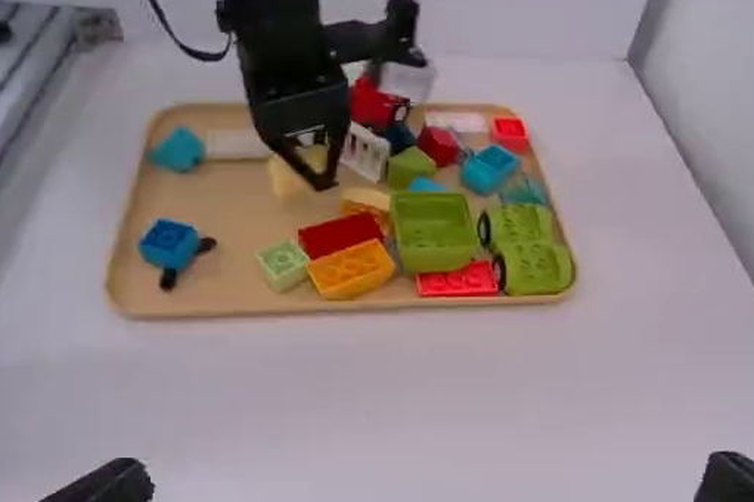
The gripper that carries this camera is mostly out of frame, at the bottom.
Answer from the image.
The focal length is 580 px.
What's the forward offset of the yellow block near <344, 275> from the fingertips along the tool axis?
around 33.4 cm
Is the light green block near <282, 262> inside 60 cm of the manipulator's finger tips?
yes
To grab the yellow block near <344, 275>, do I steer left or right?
left
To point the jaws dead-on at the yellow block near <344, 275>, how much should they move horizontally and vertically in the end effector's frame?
6.4 cm left; 12.3 cm down
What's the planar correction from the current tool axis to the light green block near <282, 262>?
11.1 cm left; 11.3 cm down
